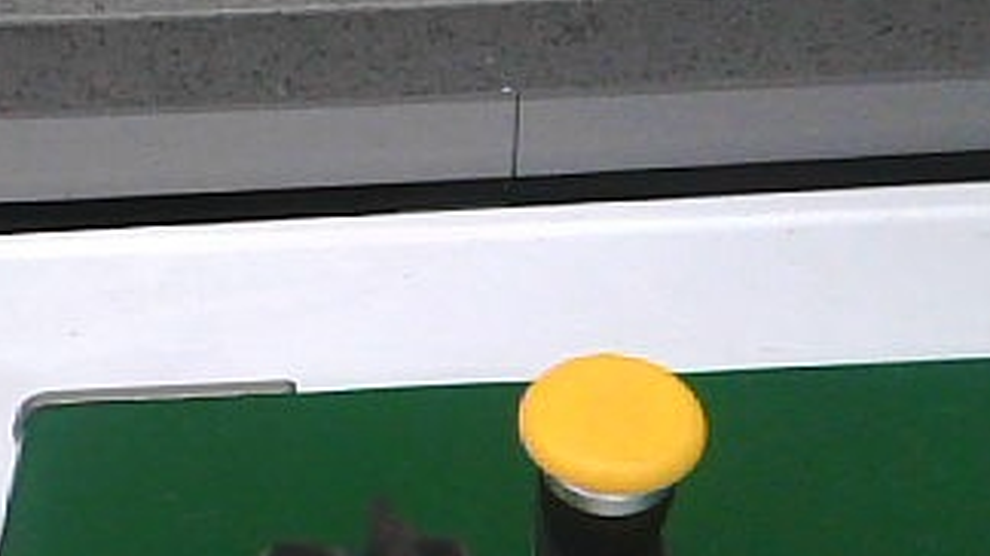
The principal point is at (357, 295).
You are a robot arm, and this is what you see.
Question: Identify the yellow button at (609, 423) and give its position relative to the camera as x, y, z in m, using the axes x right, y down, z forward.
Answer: (0.053, 0.027, 0.317)

